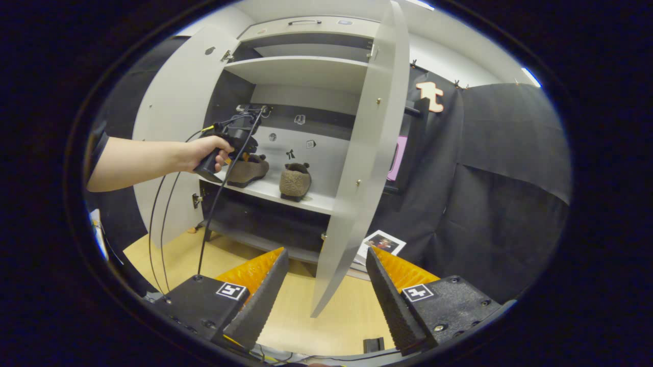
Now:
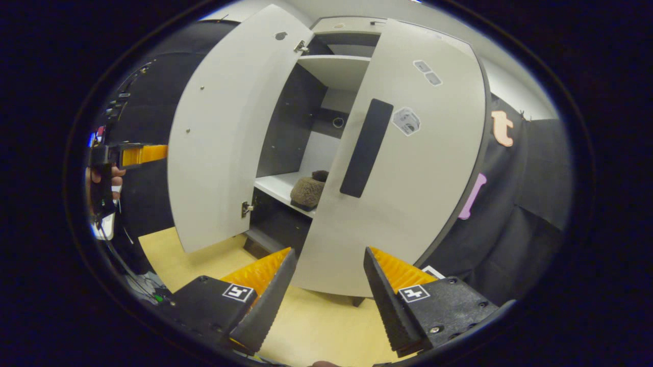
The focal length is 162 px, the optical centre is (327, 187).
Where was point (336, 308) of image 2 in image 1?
[296, 278]
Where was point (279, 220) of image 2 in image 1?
[228, 209]
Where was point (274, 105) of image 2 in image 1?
[206, 109]
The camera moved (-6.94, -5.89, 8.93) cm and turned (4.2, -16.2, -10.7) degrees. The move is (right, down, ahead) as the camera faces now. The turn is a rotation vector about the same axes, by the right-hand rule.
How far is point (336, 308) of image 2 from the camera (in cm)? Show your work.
Match in image 1: (296, 278)
Lens distortion: too large to triangulate
Depth: about 38.5 cm
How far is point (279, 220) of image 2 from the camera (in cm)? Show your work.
Match in image 1: (228, 209)
Lens distortion: too large to triangulate
Depth: about 60.6 cm
